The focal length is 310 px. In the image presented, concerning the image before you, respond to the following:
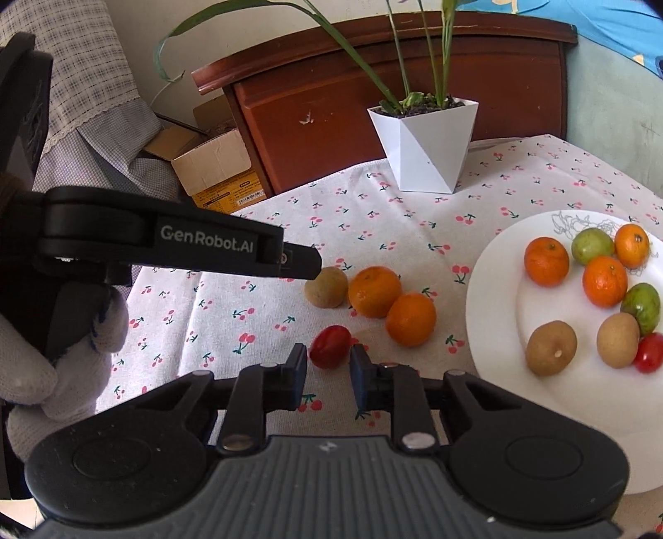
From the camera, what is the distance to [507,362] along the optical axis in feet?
0.42

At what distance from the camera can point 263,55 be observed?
23.8cm

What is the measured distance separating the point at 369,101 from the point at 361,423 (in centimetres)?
31.0

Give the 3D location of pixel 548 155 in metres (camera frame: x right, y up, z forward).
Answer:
(0.272, 0.152, 0.285)

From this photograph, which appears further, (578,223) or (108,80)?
(108,80)

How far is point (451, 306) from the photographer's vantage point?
18.0 cm

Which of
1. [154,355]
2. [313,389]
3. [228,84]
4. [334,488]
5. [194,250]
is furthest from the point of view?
[228,84]

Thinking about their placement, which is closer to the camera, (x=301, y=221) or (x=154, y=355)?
(x=154, y=355)

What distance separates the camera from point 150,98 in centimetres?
56.7

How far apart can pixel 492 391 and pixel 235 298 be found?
0.21 metres

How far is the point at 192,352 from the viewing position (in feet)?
0.67

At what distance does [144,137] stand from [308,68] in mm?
327

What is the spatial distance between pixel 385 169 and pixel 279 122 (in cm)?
13.4

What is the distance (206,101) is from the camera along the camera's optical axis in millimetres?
606

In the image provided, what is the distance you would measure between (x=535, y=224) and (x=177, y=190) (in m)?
0.49

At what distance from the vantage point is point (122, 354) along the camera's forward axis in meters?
0.22

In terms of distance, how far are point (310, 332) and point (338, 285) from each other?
0.04 m

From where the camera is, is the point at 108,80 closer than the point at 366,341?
No

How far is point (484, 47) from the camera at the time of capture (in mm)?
250

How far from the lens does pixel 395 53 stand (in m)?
0.26

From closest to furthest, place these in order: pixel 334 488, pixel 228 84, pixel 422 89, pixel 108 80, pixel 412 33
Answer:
1. pixel 334 488
2. pixel 412 33
3. pixel 228 84
4. pixel 422 89
5. pixel 108 80

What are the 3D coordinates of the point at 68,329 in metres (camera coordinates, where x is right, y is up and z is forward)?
(-0.101, -0.020, 0.088)

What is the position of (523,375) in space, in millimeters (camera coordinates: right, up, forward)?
(95, -47, 122)
